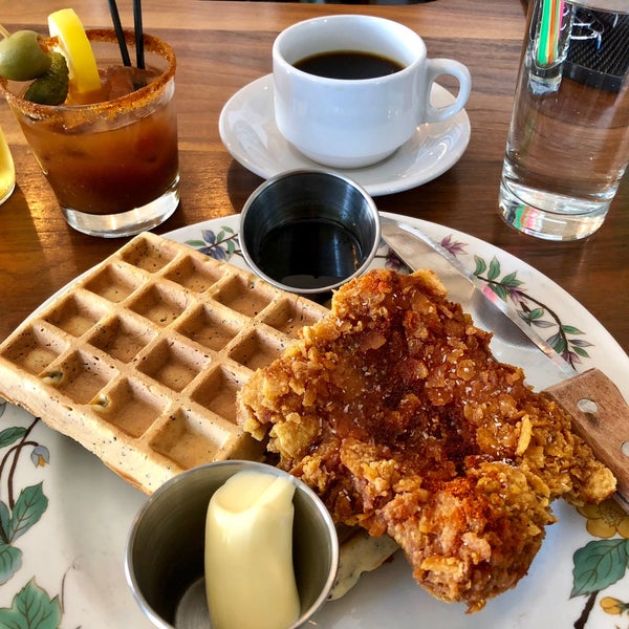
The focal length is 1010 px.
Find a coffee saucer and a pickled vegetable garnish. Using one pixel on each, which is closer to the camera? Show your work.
Coffee saucer: at (377, 179), depth ≈ 56.2 cm
Pickled vegetable garnish: at (50, 83), depth ≈ 48.5 cm
Depths: 48.5 < 56.2
Closer to the camera: pickled vegetable garnish
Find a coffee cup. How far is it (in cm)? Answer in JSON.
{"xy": [356, 88], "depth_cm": 52.3}
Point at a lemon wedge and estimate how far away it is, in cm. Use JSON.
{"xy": [76, 50], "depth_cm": 48.9}
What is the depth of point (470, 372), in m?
0.414
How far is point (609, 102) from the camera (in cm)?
49.4
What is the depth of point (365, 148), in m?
0.550
